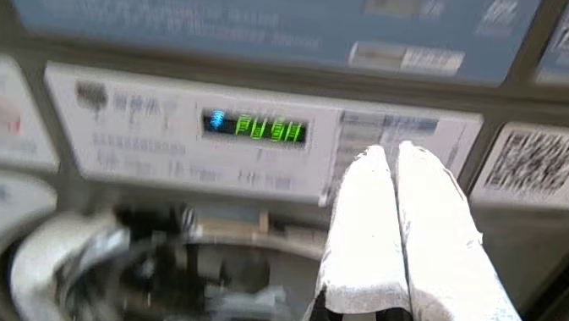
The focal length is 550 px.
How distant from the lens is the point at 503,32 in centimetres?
29.4

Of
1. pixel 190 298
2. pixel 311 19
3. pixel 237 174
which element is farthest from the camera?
pixel 190 298

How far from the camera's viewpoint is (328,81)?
331 millimetres

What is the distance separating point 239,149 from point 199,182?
0.177 ft

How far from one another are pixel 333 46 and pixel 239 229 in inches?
8.88

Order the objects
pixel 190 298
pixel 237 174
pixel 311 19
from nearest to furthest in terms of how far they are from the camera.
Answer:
1. pixel 311 19
2. pixel 237 174
3. pixel 190 298

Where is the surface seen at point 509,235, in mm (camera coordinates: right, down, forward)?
(197, 66, 464)

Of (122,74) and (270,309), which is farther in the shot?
(270,309)

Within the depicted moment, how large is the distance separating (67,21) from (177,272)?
0.32 meters

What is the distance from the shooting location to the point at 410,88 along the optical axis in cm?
33.0

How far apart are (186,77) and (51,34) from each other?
0.254 feet

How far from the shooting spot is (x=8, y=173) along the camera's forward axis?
453 millimetres

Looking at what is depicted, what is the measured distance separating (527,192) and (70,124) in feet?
1.11

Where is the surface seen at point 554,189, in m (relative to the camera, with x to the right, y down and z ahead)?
(0.209, 0.022, 0.409)

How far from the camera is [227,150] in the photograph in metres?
0.39

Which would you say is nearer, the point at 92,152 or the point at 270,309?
the point at 92,152

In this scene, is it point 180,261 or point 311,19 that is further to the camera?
point 180,261

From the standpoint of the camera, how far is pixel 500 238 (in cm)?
46.7

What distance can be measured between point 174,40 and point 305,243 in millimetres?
241

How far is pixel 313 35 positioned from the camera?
30.7 cm

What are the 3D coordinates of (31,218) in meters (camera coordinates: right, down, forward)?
(-0.216, 0.050, 0.502)

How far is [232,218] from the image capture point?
1.528ft

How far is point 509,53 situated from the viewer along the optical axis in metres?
0.30
